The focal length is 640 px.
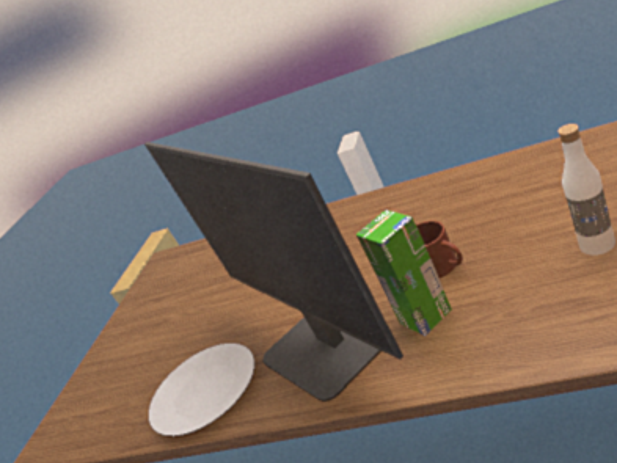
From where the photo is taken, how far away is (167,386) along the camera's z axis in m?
1.257

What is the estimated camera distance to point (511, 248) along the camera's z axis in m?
1.147

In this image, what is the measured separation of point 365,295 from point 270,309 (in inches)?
20.57

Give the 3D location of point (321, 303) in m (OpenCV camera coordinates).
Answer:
(0.020, 0.113, 0.997)

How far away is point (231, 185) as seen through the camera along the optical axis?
0.962 m

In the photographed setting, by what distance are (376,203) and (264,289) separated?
0.444 metres

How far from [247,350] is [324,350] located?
172 millimetres

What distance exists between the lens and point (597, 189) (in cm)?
96.9

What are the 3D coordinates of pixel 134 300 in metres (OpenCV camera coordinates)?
(-0.430, 0.172, 1.648)

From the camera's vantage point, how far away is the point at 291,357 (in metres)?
1.164

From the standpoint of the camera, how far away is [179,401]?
121.8 centimetres

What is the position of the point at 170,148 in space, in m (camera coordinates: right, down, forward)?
(-0.224, -0.136, 1.076)

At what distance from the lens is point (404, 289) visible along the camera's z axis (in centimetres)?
101.2

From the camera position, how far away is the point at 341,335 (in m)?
1.130

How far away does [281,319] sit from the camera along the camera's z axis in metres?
1.293
